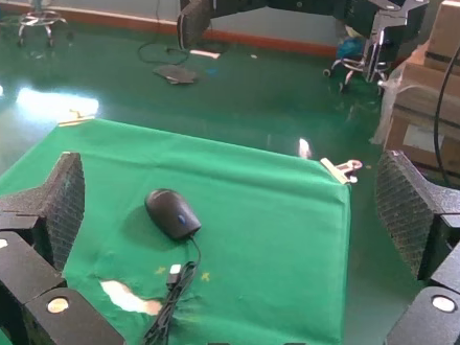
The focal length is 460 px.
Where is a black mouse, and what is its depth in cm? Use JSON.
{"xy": [173, 213], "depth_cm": 68.6}
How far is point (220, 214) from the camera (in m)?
0.720
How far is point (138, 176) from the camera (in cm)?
79.6
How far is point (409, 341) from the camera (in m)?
0.075
